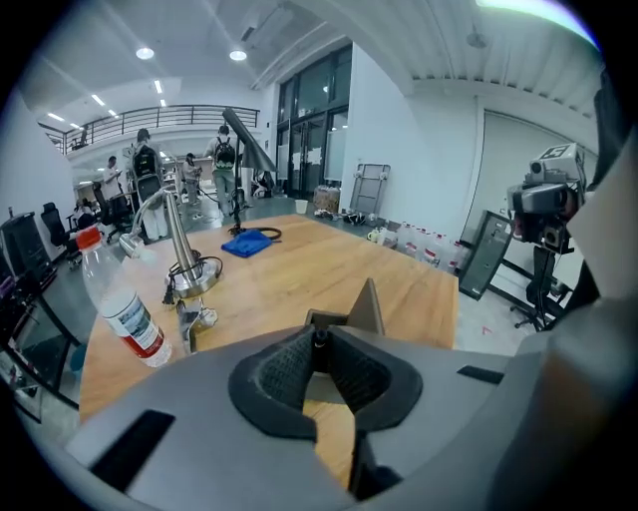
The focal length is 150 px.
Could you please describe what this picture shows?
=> A gripper is held over a wooden table with a plastic bottle, a metal stand and a blue cloth-like item on it, in a large white room where several people are standing in the background.
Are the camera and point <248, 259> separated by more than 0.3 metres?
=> yep
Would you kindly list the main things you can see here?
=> I can see a gripper, a wooden table, a plastic bottle, a metal stand, a black lamp-like object, a blue item, office chairs, a railing and some people.
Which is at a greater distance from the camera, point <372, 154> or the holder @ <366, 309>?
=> point <372, 154>
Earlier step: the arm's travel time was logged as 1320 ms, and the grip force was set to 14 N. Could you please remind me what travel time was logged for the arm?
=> 1320 ms
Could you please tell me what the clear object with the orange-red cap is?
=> It is a plastic bottle.
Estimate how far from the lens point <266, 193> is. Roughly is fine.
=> 5.0 metres
